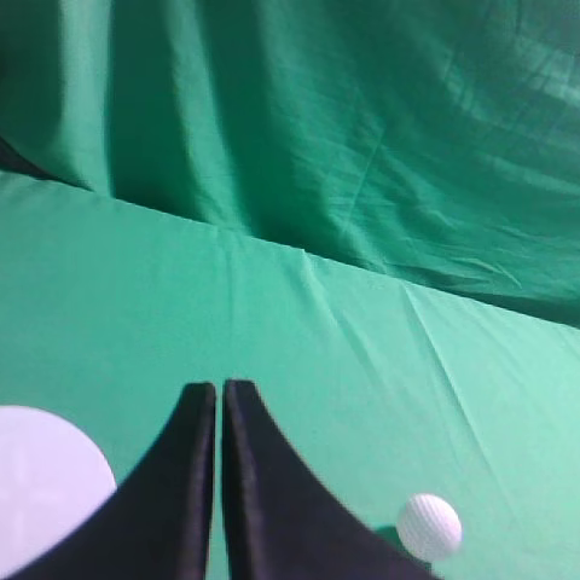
<question>How should the TCP move, along its own three axes, to reach the white plate @ <7, 477>? No need to be exact.</question>
<answer>0.12 m to the left, 0.16 m down and 0.18 m forward.</answer>
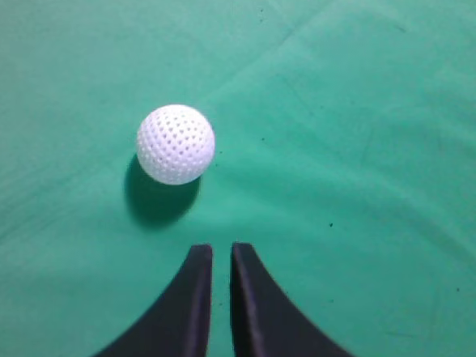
<question>How should the TCP move, along its own three axes, to reach the dimpled ball? No need to be exact.</question>
<answer>0.02 m to the left, 0.02 m up and 0.07 m forward.</answer>
